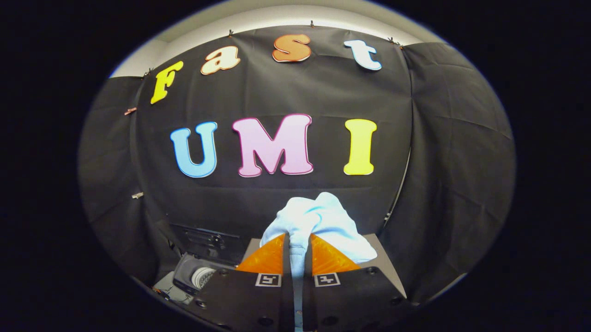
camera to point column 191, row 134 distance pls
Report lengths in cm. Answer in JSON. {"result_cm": 61.4}
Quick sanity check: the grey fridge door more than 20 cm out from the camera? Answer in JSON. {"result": null}
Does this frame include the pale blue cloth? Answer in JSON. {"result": true}
